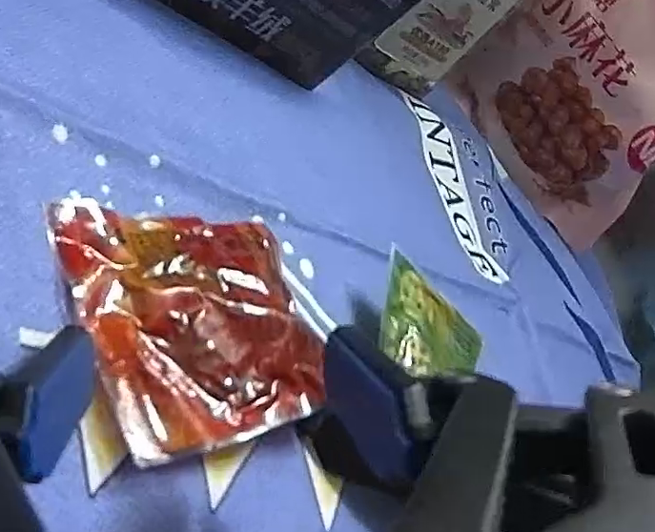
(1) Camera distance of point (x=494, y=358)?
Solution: Approximately 13.9 inches.
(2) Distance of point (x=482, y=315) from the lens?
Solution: It's roughly 14.6 inches from the lens.
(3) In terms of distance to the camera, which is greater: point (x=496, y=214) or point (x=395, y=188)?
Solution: Point (x=496, y=214) is deeper.
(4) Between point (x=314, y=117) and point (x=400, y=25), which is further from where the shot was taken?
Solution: Looks like point (x=400, y=25).
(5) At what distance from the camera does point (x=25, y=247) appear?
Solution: 6.2 inches from the camera.
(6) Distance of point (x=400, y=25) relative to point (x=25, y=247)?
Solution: The distance is about 12.8 inches.
